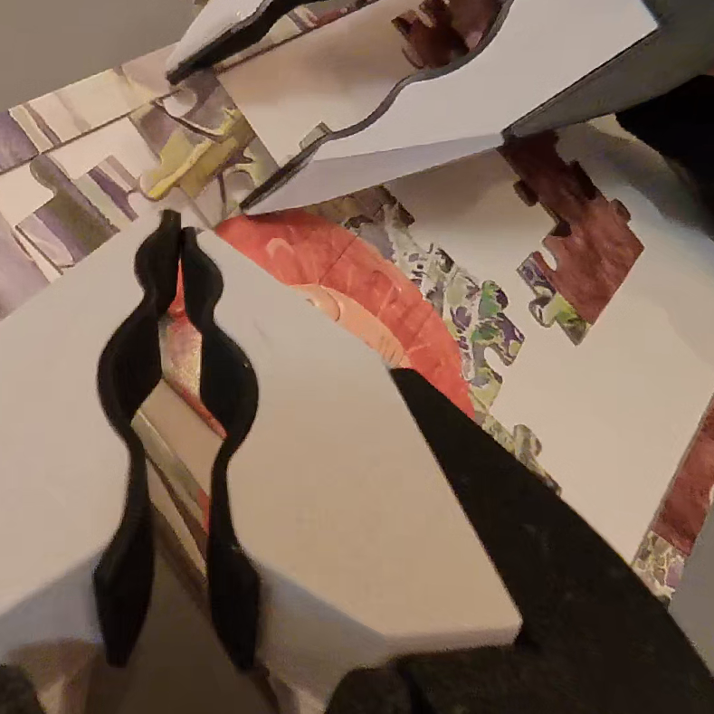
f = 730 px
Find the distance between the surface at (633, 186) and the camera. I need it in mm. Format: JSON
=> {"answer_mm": 323}
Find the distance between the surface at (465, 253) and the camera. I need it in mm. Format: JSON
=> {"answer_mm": 244}
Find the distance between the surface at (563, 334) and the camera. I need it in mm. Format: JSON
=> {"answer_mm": 261}
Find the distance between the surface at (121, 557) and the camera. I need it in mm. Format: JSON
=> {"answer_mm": 70}
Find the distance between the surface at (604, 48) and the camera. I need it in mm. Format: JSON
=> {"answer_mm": 178}
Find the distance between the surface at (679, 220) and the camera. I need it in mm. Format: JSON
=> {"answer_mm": 336}
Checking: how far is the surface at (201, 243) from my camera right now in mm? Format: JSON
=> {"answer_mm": 119}
